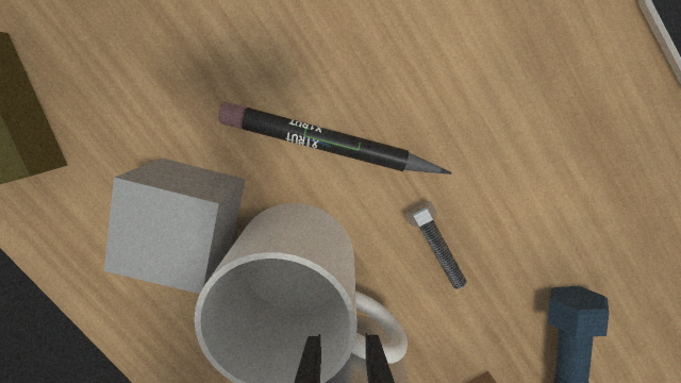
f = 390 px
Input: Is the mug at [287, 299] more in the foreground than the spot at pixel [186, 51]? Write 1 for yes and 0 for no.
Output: 0
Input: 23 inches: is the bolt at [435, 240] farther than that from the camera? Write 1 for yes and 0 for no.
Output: 0
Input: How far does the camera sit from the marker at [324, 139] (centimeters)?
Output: 22.4
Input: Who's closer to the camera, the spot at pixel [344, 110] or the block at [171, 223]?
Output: block at [171, 223]
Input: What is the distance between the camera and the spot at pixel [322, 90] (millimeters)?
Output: 229
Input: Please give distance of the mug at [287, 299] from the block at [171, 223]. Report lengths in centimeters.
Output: 9.9
